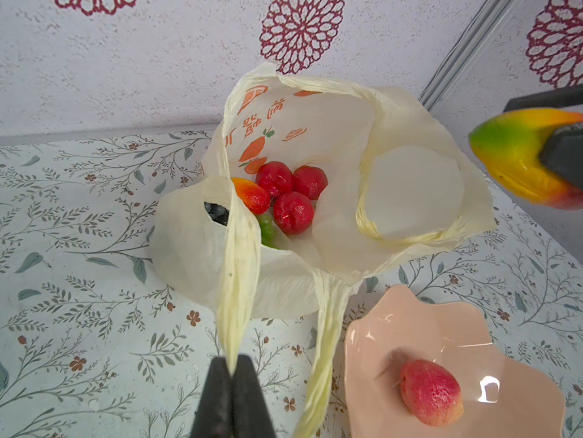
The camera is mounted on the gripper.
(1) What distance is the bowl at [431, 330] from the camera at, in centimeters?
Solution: Approximately 42 cm
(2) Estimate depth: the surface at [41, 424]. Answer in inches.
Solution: Approximately 10 in
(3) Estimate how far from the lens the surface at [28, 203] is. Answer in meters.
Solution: Approximately 0.34 m
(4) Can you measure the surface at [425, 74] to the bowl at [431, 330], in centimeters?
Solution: Approximately 65 cm
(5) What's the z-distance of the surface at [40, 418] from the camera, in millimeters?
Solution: Approximately 249 mm
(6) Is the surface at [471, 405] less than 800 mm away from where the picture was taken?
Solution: Yes
